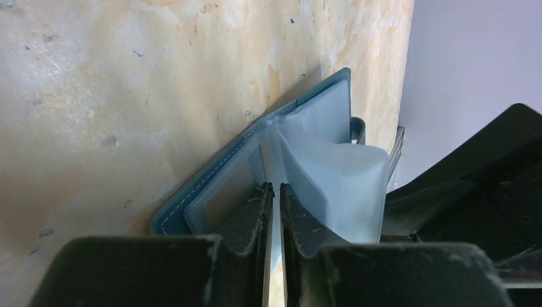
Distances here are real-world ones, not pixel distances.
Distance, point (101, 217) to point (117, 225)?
7 millimetres
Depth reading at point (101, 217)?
84 millimetres
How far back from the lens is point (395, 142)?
595 millimetres
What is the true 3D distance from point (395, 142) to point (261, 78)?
529 millimetres
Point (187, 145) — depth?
107 millimetres
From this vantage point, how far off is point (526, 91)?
479 millimetres
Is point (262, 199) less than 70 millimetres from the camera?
nope
